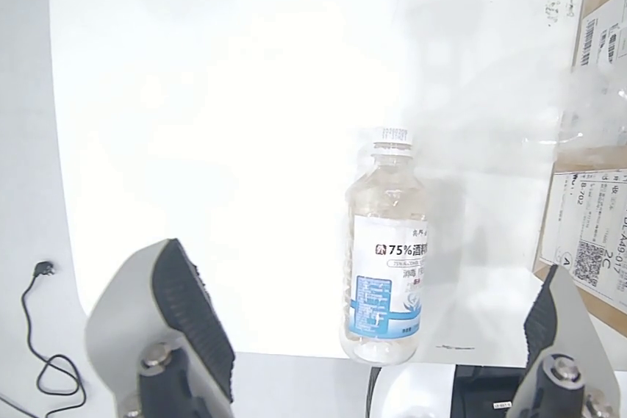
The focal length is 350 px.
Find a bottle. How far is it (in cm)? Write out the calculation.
Position in the image: (386, 243)
Endpoints: (381, 366), (391, 128)
Size in the image = sqrt((391 - 381)^2 + (366 - 128)^2) = 238 px
Real size: about 17.5 cm
Depth = focal length * real size / size in the image = 350 * 17.5 / 238 = 25.7 cm
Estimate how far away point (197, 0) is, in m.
0.264
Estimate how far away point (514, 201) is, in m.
0.301
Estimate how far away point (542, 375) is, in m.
0.084
